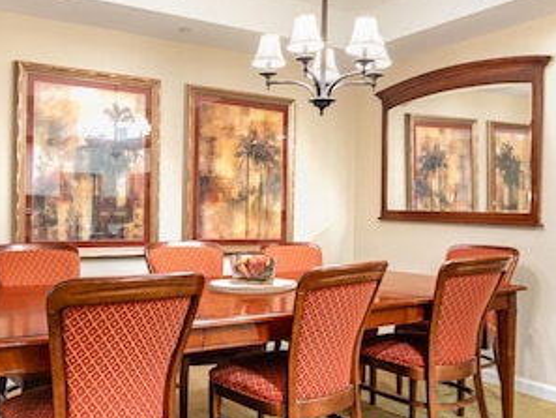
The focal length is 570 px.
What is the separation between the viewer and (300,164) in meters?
4.96

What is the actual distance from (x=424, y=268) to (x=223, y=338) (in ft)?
9.59

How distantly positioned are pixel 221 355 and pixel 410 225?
7.55 ft

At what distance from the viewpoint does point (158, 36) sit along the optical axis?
4.07m

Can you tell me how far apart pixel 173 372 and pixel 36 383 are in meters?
1.32

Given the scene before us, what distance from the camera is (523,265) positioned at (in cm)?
405

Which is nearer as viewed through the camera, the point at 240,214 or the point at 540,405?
the point at 540,405

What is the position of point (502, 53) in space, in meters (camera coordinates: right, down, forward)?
(1.51, -1.07, 4.18)

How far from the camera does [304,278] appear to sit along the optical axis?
1982 millimetres

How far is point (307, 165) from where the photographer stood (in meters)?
5.01

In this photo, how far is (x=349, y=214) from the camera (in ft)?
17.3

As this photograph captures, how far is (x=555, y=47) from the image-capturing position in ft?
12.8

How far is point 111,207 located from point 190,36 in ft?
4.42

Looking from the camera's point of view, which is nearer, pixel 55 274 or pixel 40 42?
pixel 55 274

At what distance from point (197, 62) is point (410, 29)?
5.07ft

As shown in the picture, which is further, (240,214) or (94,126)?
(240,214)

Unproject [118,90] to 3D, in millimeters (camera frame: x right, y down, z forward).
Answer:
(-1124, -828, 3910)

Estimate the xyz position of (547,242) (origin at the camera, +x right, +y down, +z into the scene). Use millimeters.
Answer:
(1696, 215, 3945)

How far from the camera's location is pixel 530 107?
4.03 metres

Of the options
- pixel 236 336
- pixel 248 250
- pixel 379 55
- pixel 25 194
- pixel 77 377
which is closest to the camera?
pixel 77 377

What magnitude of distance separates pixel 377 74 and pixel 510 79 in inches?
58.8

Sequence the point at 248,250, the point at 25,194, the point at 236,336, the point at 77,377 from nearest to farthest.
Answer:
the point at 77,377, the point at 236,336, the point at 25,194, the point at 248,250

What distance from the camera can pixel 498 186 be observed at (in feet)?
13.8
